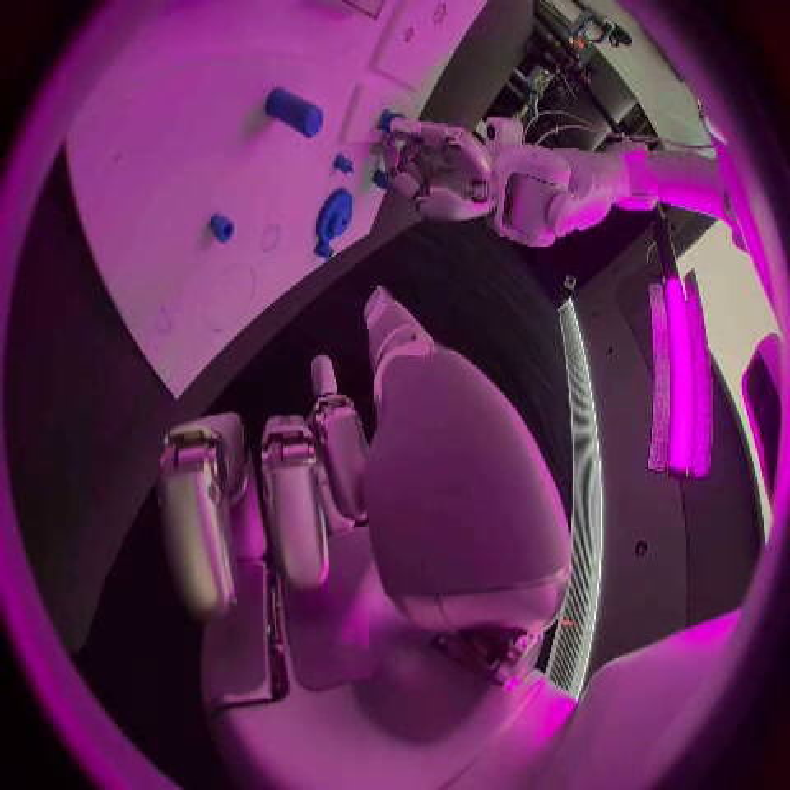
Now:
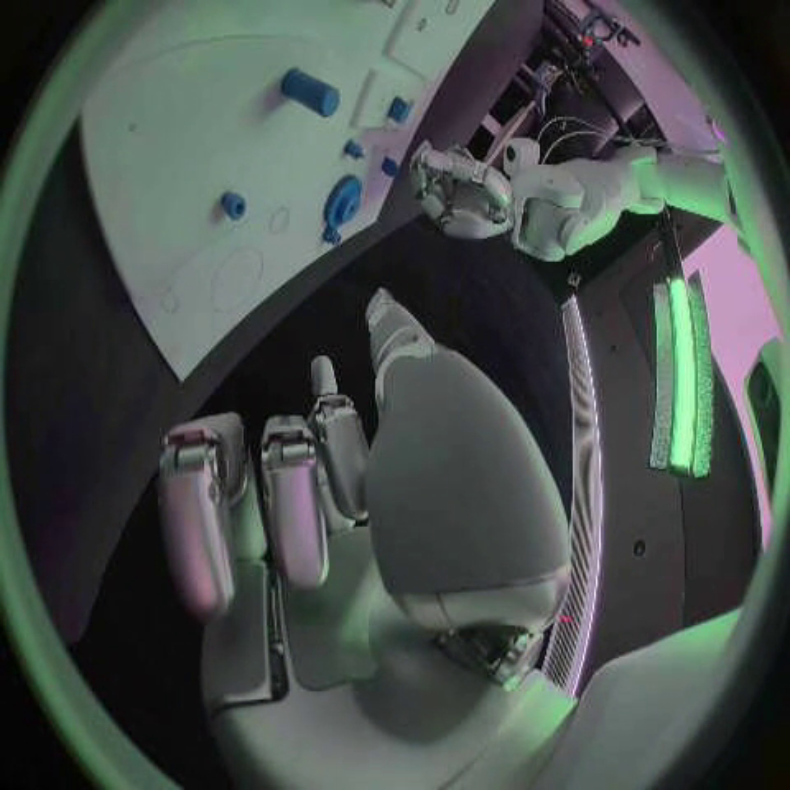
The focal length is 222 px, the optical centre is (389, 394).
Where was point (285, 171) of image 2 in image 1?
[274, 190]
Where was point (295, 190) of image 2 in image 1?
[285, 207]
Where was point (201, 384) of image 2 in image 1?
[197, 399]
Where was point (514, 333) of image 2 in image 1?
[511, 338]
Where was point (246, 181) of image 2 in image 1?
[233, 203]
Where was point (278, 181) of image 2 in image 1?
[268, 200]
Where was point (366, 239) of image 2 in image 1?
[359, 252]
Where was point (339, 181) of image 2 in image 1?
[330, 196]
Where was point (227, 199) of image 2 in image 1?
[216, 222]
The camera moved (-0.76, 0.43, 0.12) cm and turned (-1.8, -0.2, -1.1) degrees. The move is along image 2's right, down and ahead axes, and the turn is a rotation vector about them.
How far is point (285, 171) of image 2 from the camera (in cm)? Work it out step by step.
In image 1: (274, 190)
Lens distortion: too large to triangulate
Estimated depth ≈ 14.0 cm
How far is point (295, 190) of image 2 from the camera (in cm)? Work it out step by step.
In image 1: (285, 207)
Lens distortion: too large to triangulate
Estimated depth ≈ 16.6 cm
